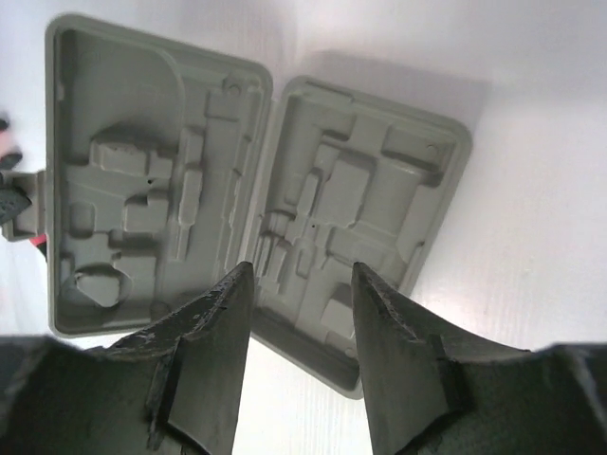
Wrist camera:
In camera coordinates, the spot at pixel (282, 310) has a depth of 293 millimetres.
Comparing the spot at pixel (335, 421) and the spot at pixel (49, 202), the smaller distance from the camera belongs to the spot at pixel (49, 202).
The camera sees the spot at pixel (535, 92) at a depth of 198 millimetres.
